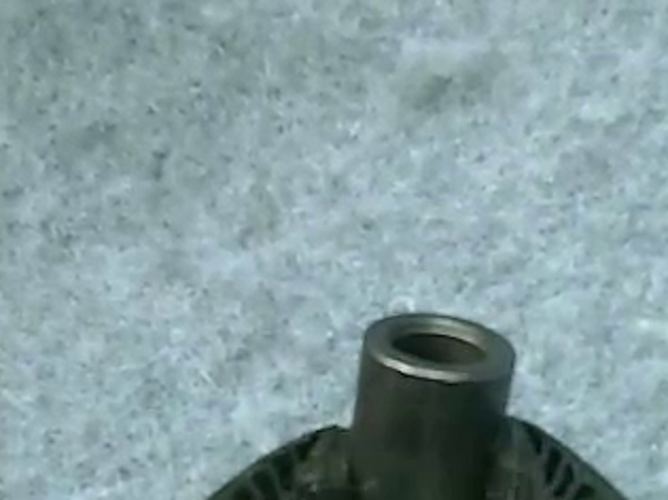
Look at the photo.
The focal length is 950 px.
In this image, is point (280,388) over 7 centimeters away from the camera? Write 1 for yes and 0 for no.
1
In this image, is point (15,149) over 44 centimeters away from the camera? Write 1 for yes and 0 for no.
0
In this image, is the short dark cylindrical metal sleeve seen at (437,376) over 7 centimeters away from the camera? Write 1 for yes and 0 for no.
1
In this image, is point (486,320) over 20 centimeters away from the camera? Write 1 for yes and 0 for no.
0
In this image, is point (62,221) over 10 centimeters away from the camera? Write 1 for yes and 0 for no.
1
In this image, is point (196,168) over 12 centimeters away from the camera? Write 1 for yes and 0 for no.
1
